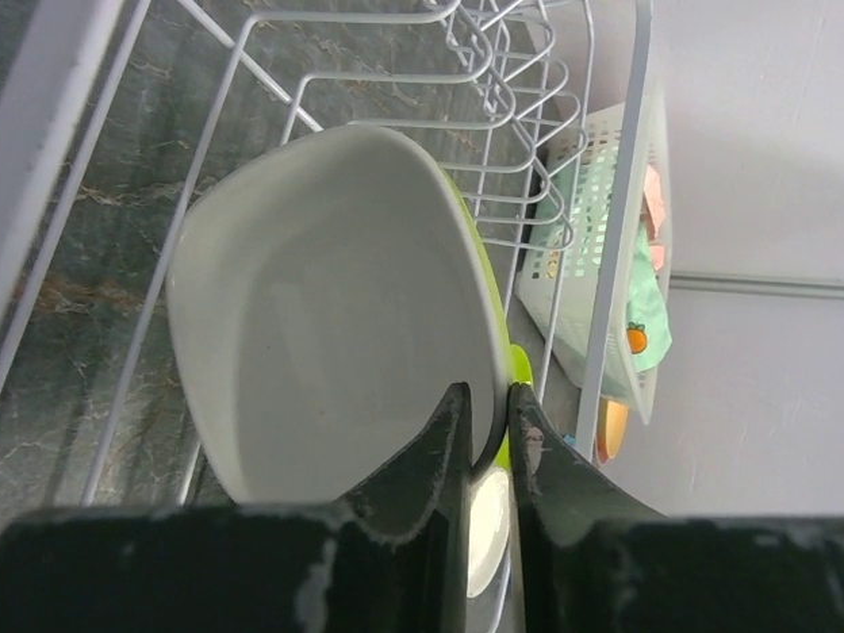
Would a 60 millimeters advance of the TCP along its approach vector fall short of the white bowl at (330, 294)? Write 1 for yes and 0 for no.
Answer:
0
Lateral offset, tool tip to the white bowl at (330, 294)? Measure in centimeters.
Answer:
Roughly 4.8 centimeters to the left for the white bowl at (330, 294).
